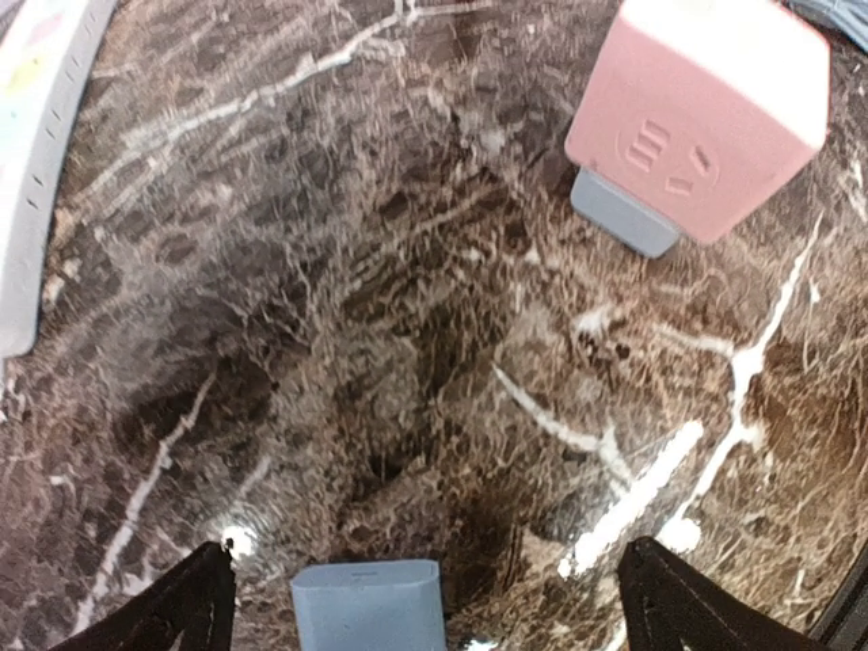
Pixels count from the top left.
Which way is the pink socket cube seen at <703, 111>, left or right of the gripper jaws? Right.
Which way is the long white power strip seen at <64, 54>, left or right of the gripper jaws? Left.
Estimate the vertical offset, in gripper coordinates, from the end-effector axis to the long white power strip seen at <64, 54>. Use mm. Up: 153 mm.
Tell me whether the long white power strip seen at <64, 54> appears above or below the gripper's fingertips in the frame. Above.
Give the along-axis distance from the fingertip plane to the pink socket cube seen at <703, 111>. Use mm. 41 mm.
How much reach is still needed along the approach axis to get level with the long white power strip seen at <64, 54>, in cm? 15.1 cm.
